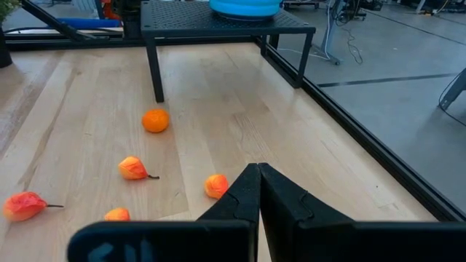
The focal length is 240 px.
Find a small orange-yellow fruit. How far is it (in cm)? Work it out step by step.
Position in the image: (156, 118)
Endpoints: (142, 120), (168, 120)
Span in pixels = 168 - 142 = 26 px
True span ≈ 4.1 cm
Distance from the camera = focal length * true span / span in pixels = 240 * 4.1 / 26 = 37.8 cm
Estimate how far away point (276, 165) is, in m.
0.351
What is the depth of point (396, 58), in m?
3.210
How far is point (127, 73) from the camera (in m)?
0.539
